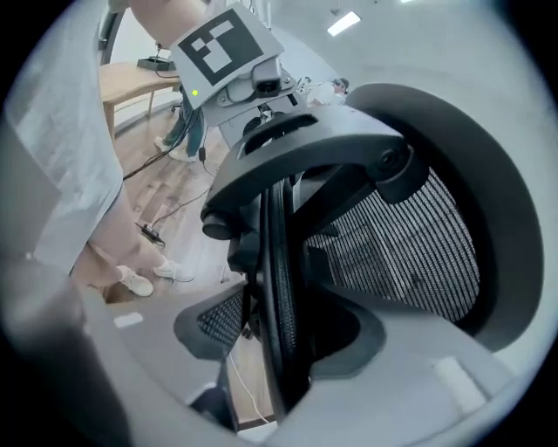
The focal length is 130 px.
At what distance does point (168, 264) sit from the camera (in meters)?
0.632

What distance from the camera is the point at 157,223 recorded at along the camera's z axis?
2.585 ft

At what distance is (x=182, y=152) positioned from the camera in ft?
3.865

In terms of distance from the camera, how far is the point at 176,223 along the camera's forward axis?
89.1cm

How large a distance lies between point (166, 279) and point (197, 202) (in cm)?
70.2

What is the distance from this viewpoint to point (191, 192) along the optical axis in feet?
3.609

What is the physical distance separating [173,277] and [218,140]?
75.15 inches

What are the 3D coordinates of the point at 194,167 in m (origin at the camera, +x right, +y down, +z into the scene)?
(-0.932, -0.569, 1.257)

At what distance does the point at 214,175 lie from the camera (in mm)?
1370

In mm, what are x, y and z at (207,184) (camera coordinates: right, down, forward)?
(-747, -357, 1260)

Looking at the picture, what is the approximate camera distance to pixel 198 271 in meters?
0.823

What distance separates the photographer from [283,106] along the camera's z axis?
4.90 inches

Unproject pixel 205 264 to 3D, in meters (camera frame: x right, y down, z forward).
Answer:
(-0.553, 0.338, 0.883)

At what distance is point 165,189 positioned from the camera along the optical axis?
940 mm
